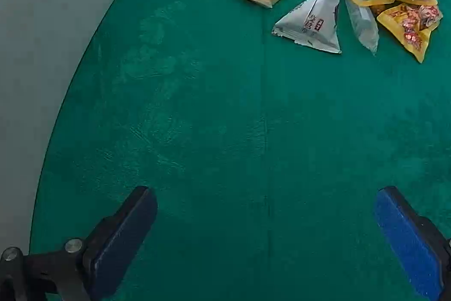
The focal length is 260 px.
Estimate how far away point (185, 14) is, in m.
0.207
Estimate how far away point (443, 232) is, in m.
0.147
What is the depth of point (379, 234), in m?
0.142
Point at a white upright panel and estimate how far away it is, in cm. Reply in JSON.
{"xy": [46, 11], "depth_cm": 10.8}
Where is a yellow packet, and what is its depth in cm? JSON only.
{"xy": [411, 28], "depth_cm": 23.8}
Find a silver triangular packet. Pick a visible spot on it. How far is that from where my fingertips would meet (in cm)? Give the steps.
Where the fingertips would meet: pixel (263, 181), depth ~ 13.1 cm
Silver triangular packet: pixel (312, 24), depth ~ 19.0 cm
Forward = object depth - fingertip depth = 19.0 - 13.1 = 5.9 cm
Right of the fingertips ~ 3.7 cm
Down from the fingertips ~ -10.1 cm
Straight-line distance = sqrt(forward**2 + right**2 + down**2) = sqrt(5.9**2 + 3.7**2 + (-10.1)**2) = 12.3 cm
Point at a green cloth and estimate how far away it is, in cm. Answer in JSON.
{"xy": [218, 118], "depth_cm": 16.3}
